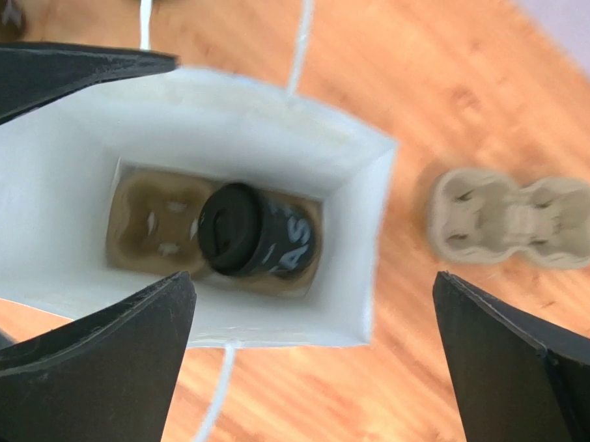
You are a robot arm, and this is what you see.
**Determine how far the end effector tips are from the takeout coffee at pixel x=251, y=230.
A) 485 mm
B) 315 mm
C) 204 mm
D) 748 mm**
C) 204 mm

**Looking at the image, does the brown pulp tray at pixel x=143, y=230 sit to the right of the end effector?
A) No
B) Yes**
A) No

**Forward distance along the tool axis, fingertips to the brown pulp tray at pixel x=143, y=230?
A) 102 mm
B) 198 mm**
B) 198 mm

